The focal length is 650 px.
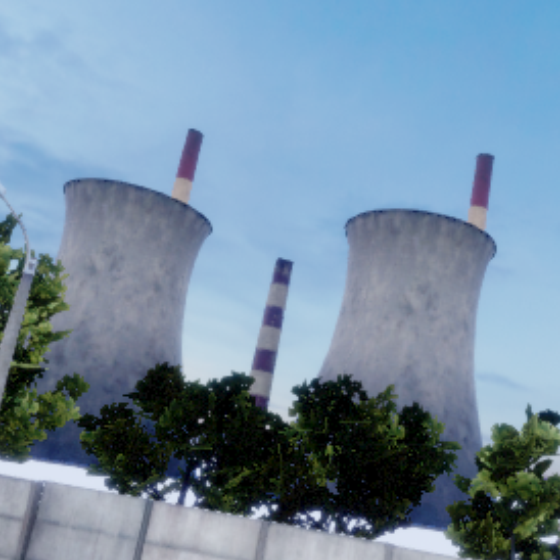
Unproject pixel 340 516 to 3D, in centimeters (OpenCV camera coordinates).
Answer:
(199, 759, 1995)

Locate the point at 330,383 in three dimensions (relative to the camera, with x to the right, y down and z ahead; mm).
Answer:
(1625, 3255, 19473)

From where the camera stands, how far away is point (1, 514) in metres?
16.6

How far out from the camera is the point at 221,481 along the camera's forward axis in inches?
769

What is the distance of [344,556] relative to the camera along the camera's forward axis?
14008 mm

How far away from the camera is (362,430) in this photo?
62.8ft

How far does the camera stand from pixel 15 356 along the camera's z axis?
70.2 feet

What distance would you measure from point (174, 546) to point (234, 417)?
4.79m

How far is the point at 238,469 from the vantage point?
18.9 meters

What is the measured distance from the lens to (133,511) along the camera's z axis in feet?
51.9

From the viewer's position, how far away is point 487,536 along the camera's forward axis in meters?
16.9

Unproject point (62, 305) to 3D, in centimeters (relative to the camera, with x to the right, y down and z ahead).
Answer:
(-677, 106, 2252)

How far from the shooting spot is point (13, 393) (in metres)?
20.6
